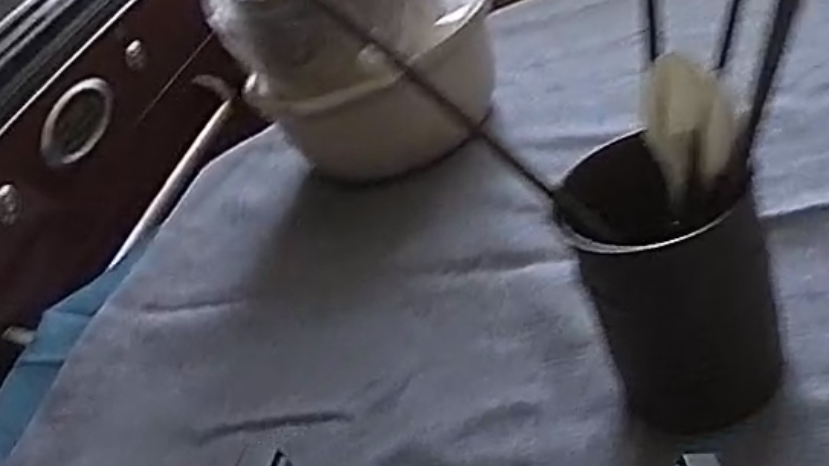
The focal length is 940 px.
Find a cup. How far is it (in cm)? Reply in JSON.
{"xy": [686, 301], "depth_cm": 33.5}
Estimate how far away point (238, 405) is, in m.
0.500
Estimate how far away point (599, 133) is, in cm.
59.4
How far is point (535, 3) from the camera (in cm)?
80.9
